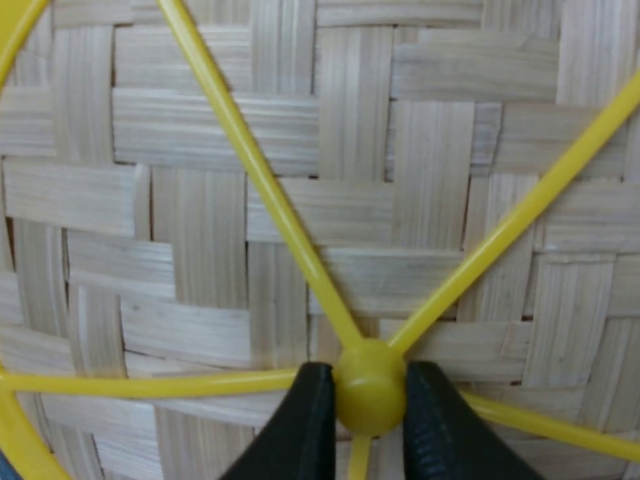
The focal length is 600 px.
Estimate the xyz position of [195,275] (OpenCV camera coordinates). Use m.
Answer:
(-0.027, 0.008, 0.135)

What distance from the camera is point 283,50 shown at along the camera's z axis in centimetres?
12.2

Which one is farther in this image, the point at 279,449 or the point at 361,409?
the point at 361,409

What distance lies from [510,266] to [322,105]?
0.168 feet

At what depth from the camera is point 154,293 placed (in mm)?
138

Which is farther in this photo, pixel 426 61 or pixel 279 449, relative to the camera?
pixel 426 61

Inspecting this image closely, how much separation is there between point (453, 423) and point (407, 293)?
4.2 cm

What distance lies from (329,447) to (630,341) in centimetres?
7.1

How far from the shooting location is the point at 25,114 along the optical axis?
13.8 centimetres

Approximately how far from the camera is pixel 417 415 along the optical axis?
0.098 m

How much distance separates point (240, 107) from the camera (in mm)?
126

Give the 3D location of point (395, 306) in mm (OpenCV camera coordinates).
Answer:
(16, 14, 129)

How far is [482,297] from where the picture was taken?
0.127m

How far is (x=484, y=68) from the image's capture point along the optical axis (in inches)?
4.64

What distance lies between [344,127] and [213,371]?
0.206 feet

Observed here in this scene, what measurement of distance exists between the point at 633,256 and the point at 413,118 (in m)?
0.054

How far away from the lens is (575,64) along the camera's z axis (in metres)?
0.117

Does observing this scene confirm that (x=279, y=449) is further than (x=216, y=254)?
No

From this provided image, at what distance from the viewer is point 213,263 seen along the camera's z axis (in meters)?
0.133

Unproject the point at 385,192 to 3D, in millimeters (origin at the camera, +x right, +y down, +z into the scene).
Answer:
(14, -10, 125)
